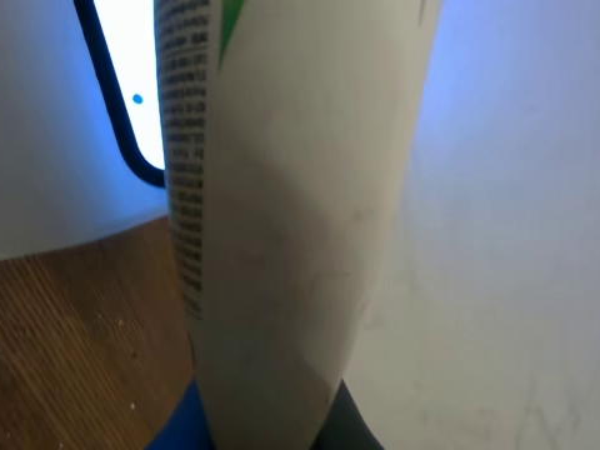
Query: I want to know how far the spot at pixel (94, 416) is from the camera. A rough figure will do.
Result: 172 millimeters
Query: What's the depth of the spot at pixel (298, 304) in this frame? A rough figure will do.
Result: 64 millimeters
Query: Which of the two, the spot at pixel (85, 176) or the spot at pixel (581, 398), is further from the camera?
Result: the spot at pixel (581, 398)
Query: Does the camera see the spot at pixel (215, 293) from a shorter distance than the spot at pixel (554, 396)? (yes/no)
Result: yes
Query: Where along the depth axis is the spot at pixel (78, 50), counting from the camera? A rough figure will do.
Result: 110 millimeters
